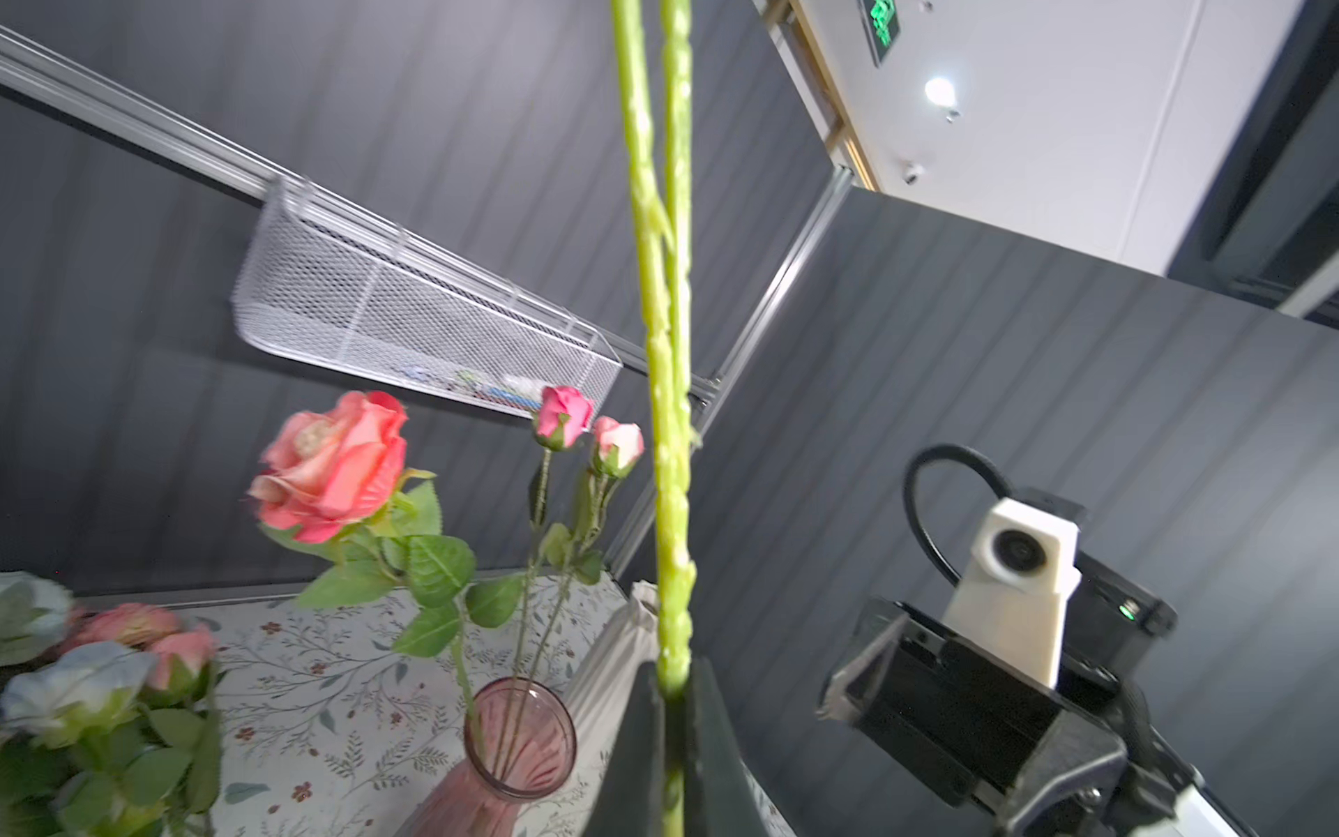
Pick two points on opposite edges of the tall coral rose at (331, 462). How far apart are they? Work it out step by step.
Physical span ≈ 6.1 cm
Edges: (302, 412), (364, 518)
Span in pixels = √((364 − 302)² + (518 − 412)²) = 123 px
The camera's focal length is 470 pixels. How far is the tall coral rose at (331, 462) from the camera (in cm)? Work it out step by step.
Distance = focal length × physical span ÷ span in pixels = 470 × 6.1 ÷ 123 = 23.3 cm
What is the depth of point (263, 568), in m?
0.613
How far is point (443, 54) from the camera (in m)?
0.464
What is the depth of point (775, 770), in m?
0.832
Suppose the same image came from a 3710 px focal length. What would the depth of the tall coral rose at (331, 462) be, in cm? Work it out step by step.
Distance = focal length × physical span ÷ span in pixels = 3710 × 6.1 ÷ 123 = 184.0 cm
